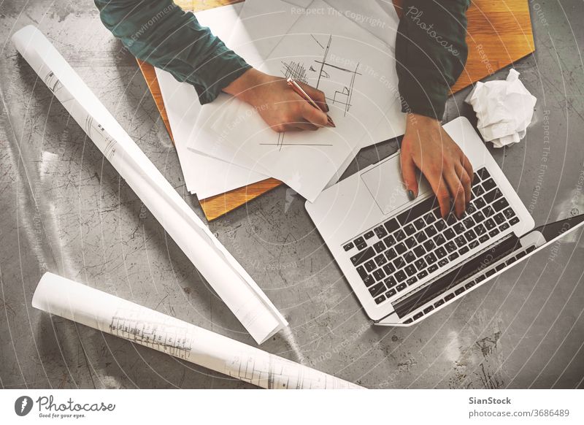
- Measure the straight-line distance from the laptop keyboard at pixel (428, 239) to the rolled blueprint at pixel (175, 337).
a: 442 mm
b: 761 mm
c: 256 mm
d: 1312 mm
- a: 442 mm
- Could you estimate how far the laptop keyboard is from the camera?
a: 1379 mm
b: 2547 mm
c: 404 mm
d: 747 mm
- d: 747 mm
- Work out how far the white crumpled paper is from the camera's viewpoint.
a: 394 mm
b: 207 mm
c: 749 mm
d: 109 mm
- c: 749 mm
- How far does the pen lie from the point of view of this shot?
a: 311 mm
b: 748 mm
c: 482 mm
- b: 748 mm
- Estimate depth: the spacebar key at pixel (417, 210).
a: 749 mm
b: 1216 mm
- a: 749 mm
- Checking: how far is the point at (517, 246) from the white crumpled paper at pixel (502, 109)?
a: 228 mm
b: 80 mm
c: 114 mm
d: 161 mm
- a: 228 mm
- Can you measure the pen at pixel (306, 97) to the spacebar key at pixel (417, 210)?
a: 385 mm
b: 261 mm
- b: 261 mm
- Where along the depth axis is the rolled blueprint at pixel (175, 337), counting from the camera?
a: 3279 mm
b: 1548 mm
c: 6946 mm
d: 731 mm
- d: 731 mm
